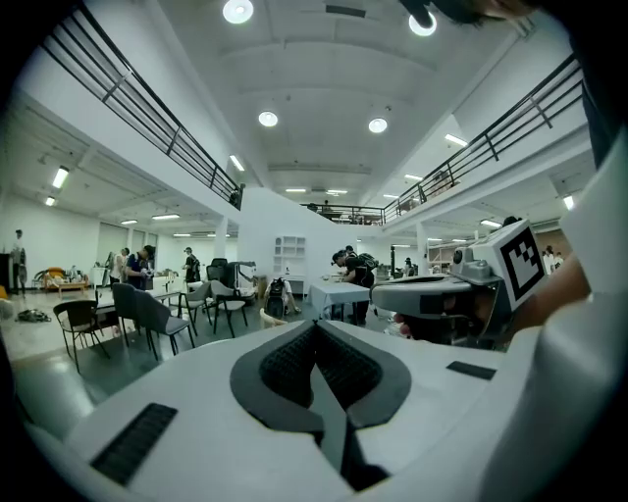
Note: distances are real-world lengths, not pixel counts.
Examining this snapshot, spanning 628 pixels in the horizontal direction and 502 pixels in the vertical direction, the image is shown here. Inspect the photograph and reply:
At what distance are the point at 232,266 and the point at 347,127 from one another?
6142 mm

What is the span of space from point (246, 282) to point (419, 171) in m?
8.924

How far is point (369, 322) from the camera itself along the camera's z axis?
2798 millimetres

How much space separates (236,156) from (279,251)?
4.972 metres

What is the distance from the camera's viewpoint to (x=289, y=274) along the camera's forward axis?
451.4 centimetres

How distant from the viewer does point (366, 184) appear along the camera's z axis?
874.0 centimetres

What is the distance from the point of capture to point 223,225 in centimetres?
405.7

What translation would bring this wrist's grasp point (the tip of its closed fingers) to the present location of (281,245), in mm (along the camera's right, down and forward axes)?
(-1056, -79, 4615)

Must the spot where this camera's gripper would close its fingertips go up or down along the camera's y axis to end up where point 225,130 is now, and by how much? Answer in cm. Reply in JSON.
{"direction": "up", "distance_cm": 382.3}

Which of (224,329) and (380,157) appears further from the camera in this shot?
(380,157)

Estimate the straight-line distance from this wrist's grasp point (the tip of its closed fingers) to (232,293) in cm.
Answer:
276.2

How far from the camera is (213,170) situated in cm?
344.6

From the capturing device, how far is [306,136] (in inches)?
208.79

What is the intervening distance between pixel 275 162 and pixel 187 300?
24.093ft

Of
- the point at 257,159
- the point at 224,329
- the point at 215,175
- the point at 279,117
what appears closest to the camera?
the point at 224,329

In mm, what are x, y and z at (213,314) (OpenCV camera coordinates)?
(-2124, 1446, 2643)

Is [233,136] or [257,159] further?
[257,159]

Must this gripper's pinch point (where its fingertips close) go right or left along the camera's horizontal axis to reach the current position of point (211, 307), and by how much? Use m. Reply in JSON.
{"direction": "left", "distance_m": 2.243}

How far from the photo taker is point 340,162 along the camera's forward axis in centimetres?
687.2

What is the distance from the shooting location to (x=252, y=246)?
15.690 feet

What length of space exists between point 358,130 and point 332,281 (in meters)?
5.783

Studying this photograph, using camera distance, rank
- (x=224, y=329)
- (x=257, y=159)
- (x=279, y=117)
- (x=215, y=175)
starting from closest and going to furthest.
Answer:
(x=224, y=329) < (x=215, y=175) < (x=279, y=117) < (x=257, y=159)

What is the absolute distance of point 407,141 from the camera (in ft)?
14.563

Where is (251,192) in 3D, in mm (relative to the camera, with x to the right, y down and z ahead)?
(-2302, -2006, 5120)

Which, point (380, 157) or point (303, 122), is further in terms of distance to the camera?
point (380, 157)

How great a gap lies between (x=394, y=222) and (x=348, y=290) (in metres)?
4.860

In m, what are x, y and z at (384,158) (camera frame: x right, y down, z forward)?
(3.409, -4.267, 6.170)
